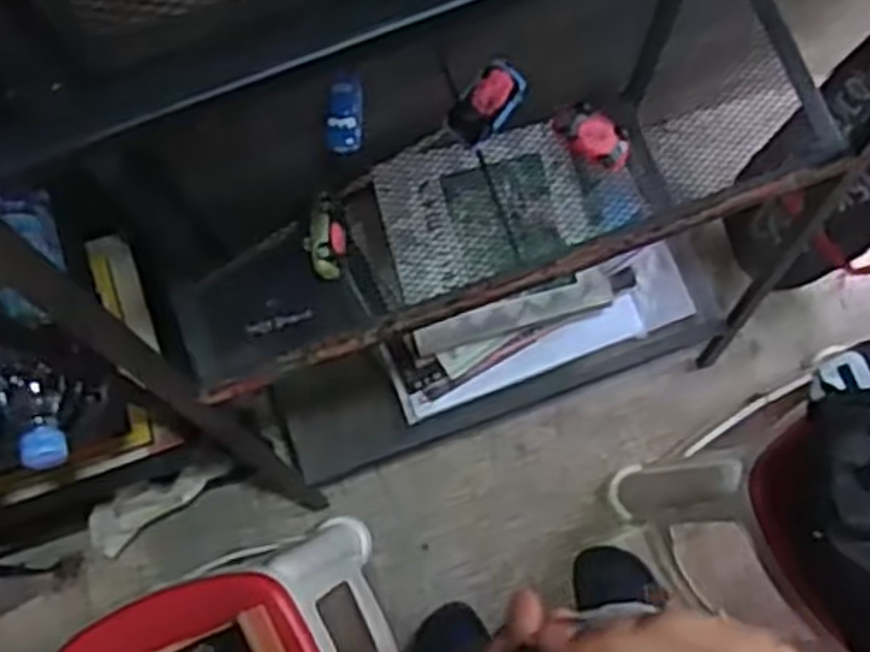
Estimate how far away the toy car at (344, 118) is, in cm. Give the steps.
Edges: (344, 79), (344, 157)
Actual size ≈ 6.2 cm
Size in pixels = 157 - 79 = 78 px
Focal length ≈ 1000 px
Depth = focal length · actual size / size in pixels = 1000 · 6.2 / 78 = 79.5 cm
